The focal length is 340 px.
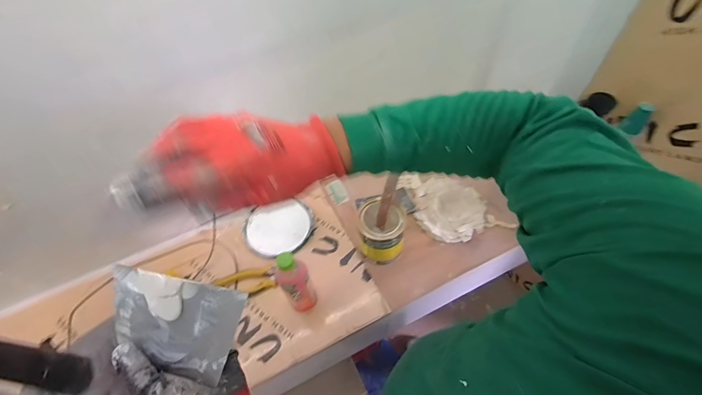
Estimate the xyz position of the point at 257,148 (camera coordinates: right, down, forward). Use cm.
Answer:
(-7.4, -3.8, 26.8)

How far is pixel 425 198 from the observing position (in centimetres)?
88.2

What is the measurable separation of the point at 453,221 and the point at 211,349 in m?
0.66

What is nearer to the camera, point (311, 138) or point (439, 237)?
point (311, 138)

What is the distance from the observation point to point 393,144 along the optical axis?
33.4cm

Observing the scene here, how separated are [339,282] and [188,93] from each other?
20.76 inches

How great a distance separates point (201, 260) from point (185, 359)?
1.792 ft

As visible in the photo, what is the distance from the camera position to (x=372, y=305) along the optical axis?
75.6 centimetres

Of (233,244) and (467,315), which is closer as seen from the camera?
(233,244)

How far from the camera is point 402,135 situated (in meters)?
0.34

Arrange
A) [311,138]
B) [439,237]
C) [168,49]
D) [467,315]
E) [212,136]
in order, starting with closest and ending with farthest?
[212,136]
[311,138]
[168,49]
[439,237]
[467,315]

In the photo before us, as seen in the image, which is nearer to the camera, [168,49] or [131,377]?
[131,377]

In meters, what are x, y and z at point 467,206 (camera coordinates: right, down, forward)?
(0.300, 0.022, 0.876)

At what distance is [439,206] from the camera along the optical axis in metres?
0.87

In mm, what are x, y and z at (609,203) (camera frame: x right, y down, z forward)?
(173, 4, 227)

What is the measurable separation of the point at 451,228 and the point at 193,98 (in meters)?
0.67

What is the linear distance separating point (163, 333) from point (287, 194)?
7.80 inches

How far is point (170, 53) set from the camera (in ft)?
2.23

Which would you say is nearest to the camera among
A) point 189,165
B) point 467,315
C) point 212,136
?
point 189,165

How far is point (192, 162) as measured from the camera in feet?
0.81

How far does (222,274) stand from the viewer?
80.9cm

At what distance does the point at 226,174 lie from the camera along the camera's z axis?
0.25 meters

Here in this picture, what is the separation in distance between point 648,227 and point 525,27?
2.543 feet
